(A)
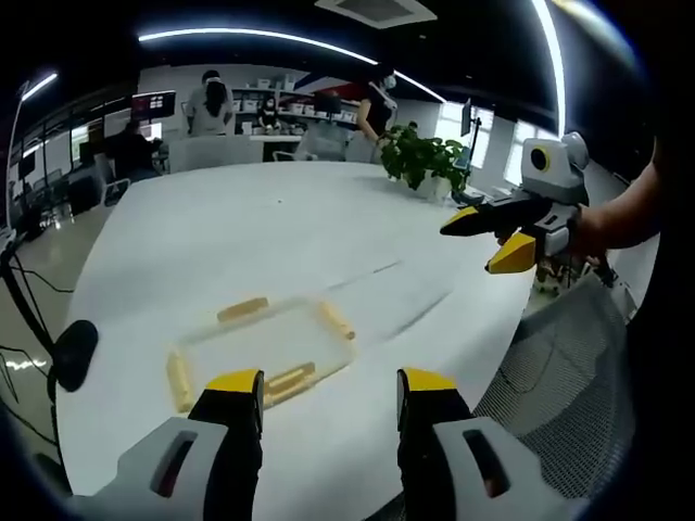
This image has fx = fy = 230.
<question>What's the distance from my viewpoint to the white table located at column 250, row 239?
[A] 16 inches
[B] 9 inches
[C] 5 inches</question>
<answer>[A] 16 inches</answer>
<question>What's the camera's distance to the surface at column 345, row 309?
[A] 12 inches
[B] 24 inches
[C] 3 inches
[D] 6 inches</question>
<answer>[A] 12 inches</answer>
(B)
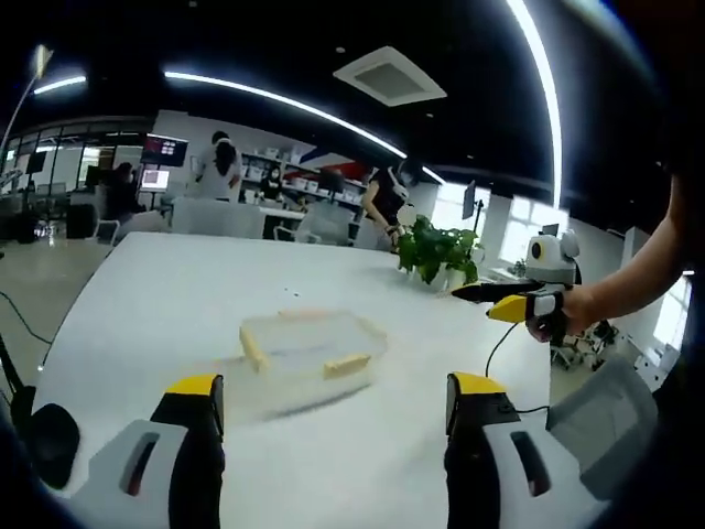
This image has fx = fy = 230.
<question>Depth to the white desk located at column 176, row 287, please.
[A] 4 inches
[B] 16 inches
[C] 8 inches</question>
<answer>[B] 16 inches</answer>
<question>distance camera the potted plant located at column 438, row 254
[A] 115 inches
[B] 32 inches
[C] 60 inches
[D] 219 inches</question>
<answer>[B] 32 inches</answer>
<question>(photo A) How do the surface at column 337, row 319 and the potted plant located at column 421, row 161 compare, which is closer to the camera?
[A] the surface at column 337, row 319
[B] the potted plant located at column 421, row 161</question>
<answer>[A] the surface at column 337, row 319</answer>
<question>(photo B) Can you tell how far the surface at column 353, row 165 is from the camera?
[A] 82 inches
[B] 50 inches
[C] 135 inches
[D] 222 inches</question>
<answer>[D] 222 inches</answer>
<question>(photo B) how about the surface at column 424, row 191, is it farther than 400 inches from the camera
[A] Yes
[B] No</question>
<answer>[B] No</answer>
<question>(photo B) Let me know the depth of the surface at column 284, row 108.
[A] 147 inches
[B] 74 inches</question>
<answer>[A] 147 inches</answer>
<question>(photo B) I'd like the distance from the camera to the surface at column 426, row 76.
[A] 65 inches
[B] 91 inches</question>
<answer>[A] 65 inches</answer>
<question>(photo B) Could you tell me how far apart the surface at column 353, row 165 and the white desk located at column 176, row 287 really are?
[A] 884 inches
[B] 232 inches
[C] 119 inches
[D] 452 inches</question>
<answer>[B] 232 inches</answer>
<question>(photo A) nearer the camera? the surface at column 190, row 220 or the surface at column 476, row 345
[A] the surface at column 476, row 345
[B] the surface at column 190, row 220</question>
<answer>[A] the surface at column 476, row 345</answer>
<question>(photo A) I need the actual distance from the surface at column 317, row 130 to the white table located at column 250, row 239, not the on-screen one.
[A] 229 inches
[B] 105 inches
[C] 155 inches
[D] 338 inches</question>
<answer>[B] 105 inches</answer>
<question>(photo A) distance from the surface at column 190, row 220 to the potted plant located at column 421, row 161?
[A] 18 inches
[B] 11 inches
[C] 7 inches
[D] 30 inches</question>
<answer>[D] 30 inches</answer>
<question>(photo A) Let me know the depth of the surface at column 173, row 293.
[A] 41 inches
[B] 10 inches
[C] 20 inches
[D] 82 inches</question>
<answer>[B] 10 inches</answer>
